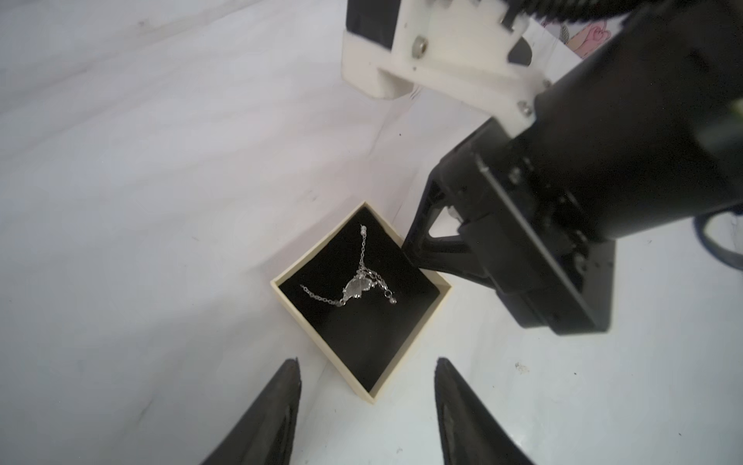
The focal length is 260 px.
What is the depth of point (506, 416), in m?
0.17
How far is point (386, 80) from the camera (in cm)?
10.1
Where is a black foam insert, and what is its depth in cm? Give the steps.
Position in the image: (365, 330)
Endpoints: (322, 248), (403, 341)
Size in pixels = sqrt((403 - 322)**2 + (341 - 248)**2) = 123 px
Real size ~ 7.5 cm
Distance from the camera = focal length * real size / size in pixels = 260 * 7.5 / 123 = 15.9 cm
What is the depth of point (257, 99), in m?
0.26
